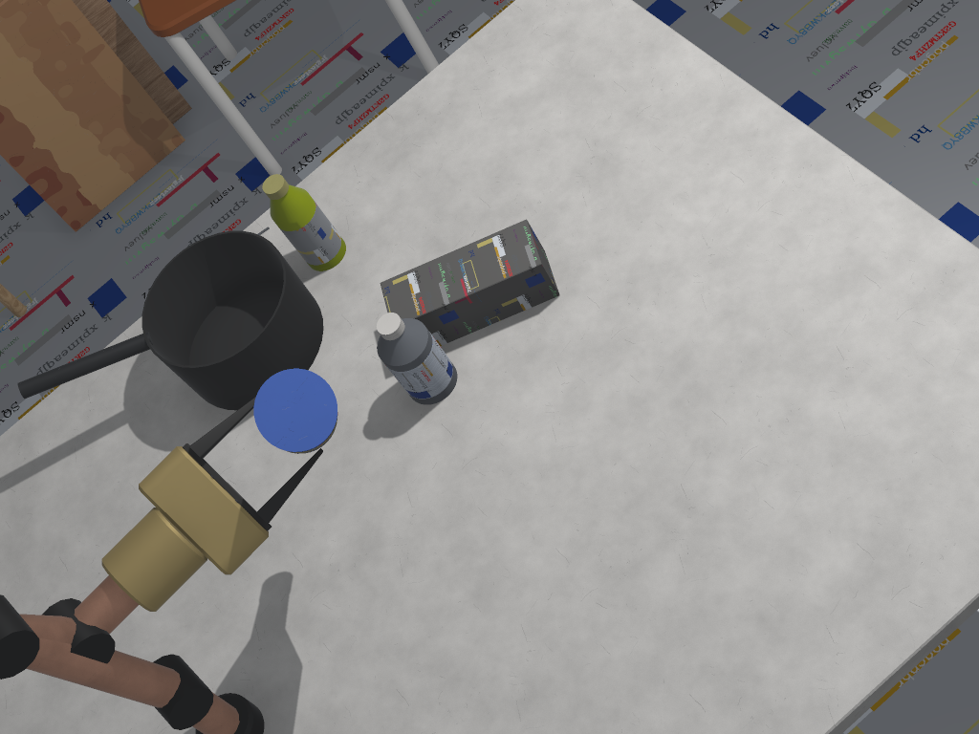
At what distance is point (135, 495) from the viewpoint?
2.062 meters

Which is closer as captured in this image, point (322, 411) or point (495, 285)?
point (322, 411)

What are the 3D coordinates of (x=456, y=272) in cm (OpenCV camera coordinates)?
(-4.0, -11.3, 196.8)

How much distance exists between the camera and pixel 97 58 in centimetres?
320.3

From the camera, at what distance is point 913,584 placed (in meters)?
1.652

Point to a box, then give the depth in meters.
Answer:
(474,284), 1.950 meters

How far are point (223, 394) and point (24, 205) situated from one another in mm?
1678

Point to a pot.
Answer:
[217,322]

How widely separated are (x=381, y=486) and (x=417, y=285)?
0.248 metres

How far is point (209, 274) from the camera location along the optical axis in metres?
2.131

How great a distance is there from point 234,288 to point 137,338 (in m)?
0.179

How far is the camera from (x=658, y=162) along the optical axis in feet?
6.685

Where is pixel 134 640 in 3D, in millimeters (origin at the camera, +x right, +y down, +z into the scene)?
(-424, 327, 1951)

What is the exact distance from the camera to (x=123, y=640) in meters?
1.956

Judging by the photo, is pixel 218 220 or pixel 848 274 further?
pixel 218 220

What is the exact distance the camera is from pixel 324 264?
2128 mm

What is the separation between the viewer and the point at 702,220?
197.0cm

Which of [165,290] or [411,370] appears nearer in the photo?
[411,370]

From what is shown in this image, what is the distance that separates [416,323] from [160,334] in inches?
14.76
